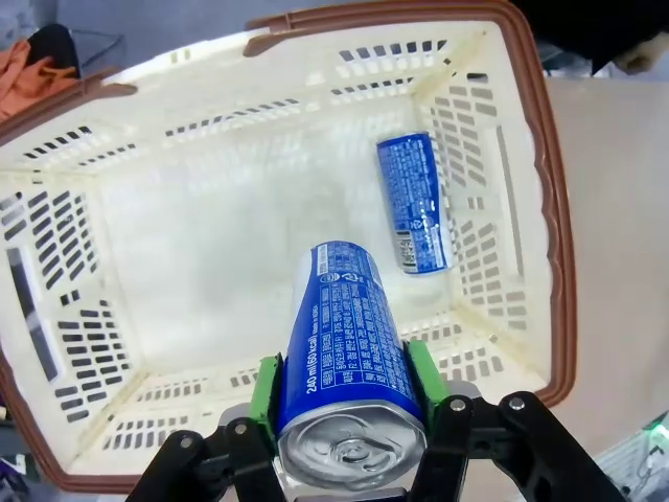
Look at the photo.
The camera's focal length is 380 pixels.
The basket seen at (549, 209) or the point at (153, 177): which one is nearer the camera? basket seen at (549, 209)
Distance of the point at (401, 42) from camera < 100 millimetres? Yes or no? No
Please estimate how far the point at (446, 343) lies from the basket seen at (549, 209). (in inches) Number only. 6.7
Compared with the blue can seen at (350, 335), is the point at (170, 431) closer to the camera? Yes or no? No
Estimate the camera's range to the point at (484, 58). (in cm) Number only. 21.3
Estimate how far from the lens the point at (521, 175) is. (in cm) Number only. 21.4
